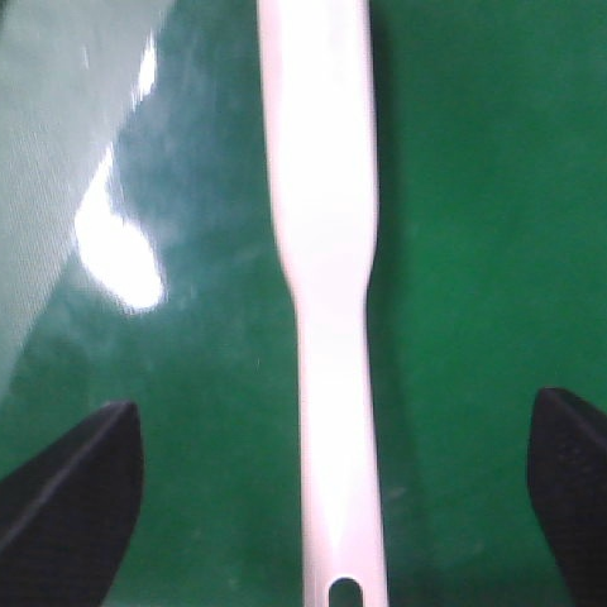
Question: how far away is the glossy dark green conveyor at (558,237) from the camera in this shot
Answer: 28.2 cm

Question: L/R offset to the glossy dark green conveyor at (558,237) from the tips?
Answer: right: 10.3 cm

